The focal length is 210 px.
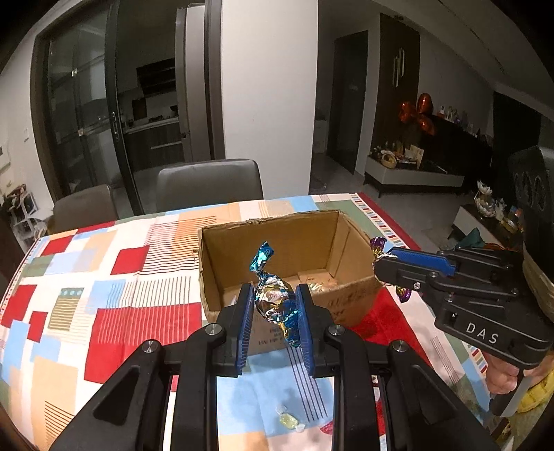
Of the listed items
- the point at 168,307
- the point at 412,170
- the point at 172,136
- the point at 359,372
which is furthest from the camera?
the point at 172,136

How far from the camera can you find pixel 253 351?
28.4cm

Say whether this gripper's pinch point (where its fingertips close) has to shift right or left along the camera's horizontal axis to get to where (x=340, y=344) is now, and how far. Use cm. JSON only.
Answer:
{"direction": "right", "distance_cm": 2.5}

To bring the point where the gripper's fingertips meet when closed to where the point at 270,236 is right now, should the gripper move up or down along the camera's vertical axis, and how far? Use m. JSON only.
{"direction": "up", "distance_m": 0.034}

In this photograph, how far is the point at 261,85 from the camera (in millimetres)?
1053

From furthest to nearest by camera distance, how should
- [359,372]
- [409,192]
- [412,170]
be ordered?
[409,192] > [412,170] > [359,372]

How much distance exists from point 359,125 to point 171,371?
303.4 cm

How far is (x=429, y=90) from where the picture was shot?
1.76m

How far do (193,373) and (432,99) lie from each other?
11.070 ft

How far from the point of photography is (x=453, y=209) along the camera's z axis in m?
2.20

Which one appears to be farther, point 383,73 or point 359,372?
point 383,73

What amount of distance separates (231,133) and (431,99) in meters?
2.76

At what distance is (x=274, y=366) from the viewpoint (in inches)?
11.22

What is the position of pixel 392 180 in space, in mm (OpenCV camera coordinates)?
(1364, -640, 2136)

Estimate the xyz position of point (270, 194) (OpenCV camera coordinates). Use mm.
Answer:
(-31, -309, 1556)

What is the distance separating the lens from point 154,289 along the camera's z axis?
39.0cm

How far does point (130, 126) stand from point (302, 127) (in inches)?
124.79

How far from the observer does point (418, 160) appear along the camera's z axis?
2.10m

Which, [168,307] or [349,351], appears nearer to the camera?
[349,351]

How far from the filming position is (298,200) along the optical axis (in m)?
0.68

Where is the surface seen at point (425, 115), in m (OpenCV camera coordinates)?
(1.877, -1.497, 1.842)

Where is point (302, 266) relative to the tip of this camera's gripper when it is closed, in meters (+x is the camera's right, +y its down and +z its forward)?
(0.055, 0.025, 0.282)

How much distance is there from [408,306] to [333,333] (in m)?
0.39

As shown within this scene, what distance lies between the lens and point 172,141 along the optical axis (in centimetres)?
278.2

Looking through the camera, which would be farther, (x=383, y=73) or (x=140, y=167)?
(x=140, y=167)

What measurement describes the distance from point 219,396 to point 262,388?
0.07 meters

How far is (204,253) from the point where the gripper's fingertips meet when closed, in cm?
19.2
